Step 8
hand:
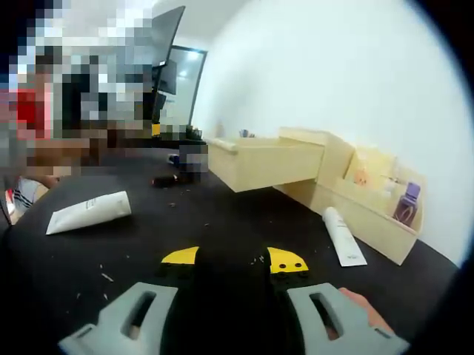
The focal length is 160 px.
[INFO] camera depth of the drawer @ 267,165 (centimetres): 19.8
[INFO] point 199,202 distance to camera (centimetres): 22.7
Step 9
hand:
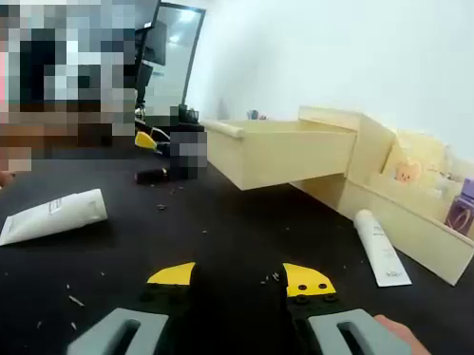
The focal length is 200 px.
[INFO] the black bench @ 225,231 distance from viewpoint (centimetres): 18.3
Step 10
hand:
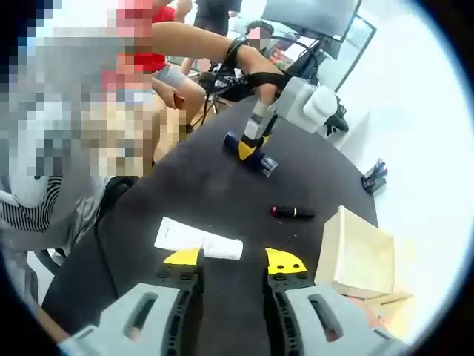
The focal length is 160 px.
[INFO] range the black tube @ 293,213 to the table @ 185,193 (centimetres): 19.6
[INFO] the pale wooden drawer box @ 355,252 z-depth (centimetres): 24.0
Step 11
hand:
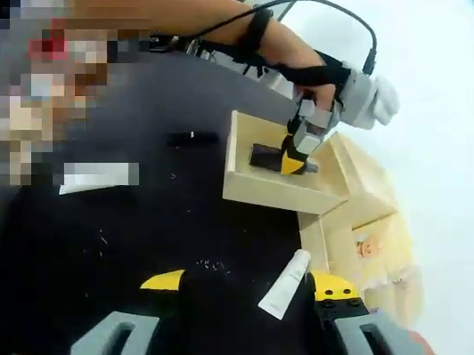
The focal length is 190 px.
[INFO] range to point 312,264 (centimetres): 26.4
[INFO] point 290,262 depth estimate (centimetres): 26.0
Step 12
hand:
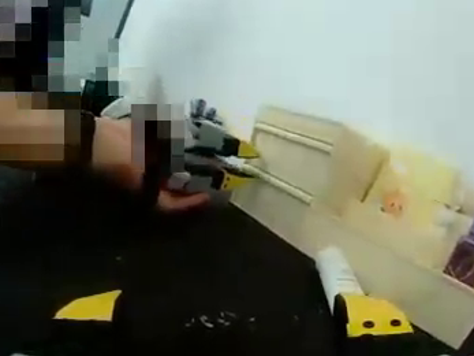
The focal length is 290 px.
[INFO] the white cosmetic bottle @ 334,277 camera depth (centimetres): 22.2
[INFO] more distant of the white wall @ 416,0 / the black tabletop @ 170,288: white wall
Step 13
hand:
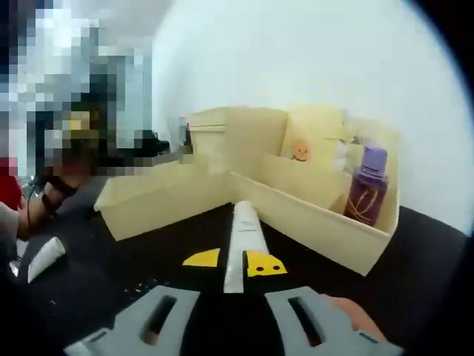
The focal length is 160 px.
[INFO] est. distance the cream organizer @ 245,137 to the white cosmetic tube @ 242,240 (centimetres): 15.2
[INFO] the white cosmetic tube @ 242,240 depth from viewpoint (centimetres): 12.9
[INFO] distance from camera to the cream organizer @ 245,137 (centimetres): 22.8
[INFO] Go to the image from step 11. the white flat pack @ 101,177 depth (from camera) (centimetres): 19.9
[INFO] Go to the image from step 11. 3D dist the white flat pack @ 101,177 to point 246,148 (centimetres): 22.3
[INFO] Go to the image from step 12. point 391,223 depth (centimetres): 29.6
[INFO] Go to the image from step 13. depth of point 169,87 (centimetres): 100.5
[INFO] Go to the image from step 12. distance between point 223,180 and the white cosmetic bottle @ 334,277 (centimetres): 17.9
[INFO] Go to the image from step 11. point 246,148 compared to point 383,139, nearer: point 246,148
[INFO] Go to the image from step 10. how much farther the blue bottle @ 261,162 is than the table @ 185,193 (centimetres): 7.1
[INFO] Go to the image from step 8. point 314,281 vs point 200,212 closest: point 314,281
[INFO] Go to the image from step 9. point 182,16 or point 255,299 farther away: point 182,16
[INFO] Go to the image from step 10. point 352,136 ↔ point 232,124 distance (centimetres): 107.6
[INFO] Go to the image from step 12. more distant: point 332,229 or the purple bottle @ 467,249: point 332,229
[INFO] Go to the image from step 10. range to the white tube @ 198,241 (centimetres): 18.7
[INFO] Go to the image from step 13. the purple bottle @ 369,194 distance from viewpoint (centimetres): 10.2
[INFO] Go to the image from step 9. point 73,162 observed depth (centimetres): 26.5
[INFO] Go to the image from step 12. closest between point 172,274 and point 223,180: point 172,274
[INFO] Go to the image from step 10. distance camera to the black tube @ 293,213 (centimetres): 27.4
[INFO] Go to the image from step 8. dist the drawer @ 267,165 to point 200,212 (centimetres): 10.7
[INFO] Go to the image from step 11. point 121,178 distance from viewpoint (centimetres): 21.1
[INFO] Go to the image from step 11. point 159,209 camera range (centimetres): 23.4
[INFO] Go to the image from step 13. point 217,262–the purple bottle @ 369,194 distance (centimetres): 13.8
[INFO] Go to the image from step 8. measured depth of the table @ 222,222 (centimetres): 18.3
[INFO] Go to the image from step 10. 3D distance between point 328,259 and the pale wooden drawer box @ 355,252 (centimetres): 15.0
